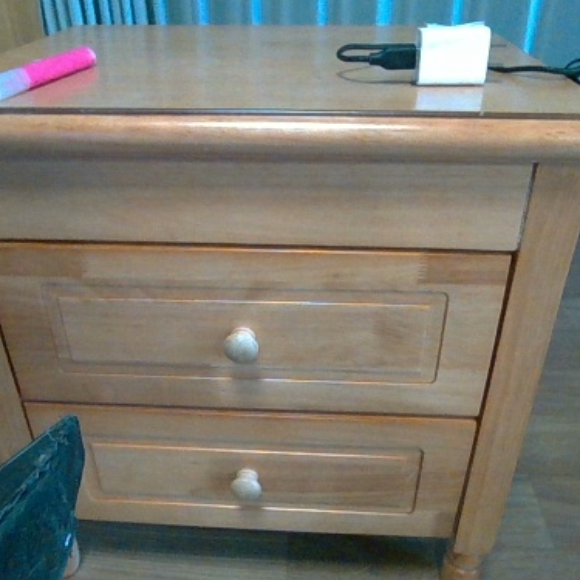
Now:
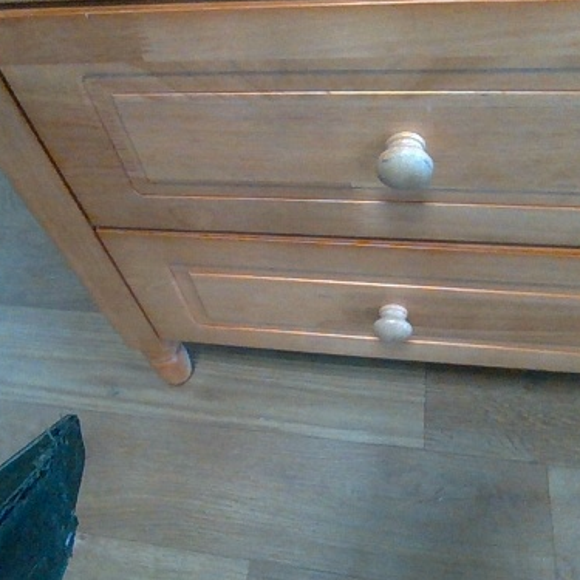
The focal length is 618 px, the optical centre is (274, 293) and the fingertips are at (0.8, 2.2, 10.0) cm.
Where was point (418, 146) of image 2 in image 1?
[249, 335]
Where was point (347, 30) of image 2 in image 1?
[204, 263]
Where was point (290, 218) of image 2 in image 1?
[168, 392]
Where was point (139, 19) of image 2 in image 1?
[84, 252]
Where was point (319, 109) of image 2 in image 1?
[188, 310]
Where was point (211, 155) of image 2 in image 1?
[118, 341]
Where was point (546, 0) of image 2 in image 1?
[305, 253]
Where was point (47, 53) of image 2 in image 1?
[22, 269]
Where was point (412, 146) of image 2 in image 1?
[245, 334]
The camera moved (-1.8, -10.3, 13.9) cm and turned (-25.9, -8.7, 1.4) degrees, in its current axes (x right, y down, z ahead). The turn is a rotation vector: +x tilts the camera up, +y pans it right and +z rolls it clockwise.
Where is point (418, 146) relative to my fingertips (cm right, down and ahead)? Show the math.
In image 1: (249, 335)
Lens distortion: small
Without the rotation = (249, 335) rotated by (25.9, 8.7, -1.4) degrees = (344, 41)
Parallax in y = 41 - 146 = -105 px
Pixels from centre = 41 - 293 = -252 px
Depth = (focal length * move down - pixels from centre * move ahead) / parallax = (618 * (-10.3) - (-252) * 13.9) / (-105) = (-6365.4 - (-3502.8)) / (-105) = -2862.6 / (-105) = 27.3 cm
Right of the camera = (x - centre x) * depth / focal length = (418 - 274) * 27.3 / 618 = 6.4 cm
Down from the camera = (y - centre y) * depth / focal length = (146 - 293) * 27.3 / 618 = -6.5 cm
Offset = (right, down, depth) - fingertips = (6.4, -6.5, 27.3) - (0.8, 2.2, 10.0) = (5.6, -8.7, 17.3) cm
Would closing now pinch that exact spot? no
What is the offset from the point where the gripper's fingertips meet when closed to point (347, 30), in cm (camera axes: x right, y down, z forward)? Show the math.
In image 1: (204, 263)
Lens distortion: small
Without the rotation = (204, 263) rotated by (25.9, 8.7, -1.4) degrees = (292, -44)
Parallax in y = -44 - 30 = -74 px
Pixels from centre = -44 - 293 = -337 px
Depth = (focal length * move down - pixels from centre * move ahead) / parallax = (618 * (-10.3) - (-337) * 13.9) / (-74) = (-6365.4 - (-4684.3)) / (-74) = -1681.1 / (-74) = 22.7 cm
Right of the camera = (x - centre x) * depth / focal length = (347 - 274) * 22.7 / 618 = 2.7 cm
Down from the camera = (y - centre y) * depth / focal length = (30 - 293) * 22.7 / 618 = -9.7 cm
Offset = (right, down, depth) - fingertips = (2.7, -9.7, 22.7) - (0.8, 2.2, 10.0) = (1.9, -11.9, 12.7) cm
Would closing now pinch that exact spot? no
